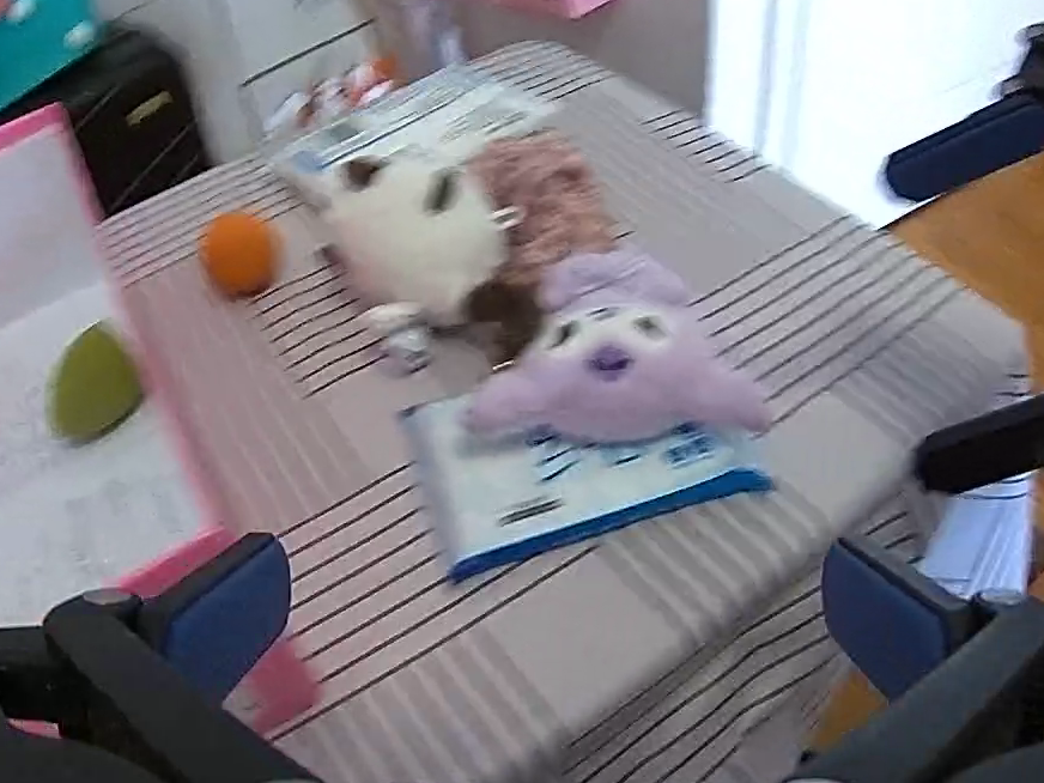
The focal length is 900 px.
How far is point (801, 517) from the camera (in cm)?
32.7
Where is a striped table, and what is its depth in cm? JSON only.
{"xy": [544, 630], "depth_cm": 30.0}
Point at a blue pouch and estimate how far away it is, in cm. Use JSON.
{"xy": [580, 486], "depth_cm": 32.8}
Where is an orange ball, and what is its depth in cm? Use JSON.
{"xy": [241, 253], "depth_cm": 41.8}
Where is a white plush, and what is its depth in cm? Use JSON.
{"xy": [412, 223], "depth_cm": 37.2}
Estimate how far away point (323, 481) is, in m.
0.351
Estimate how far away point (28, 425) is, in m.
0.373
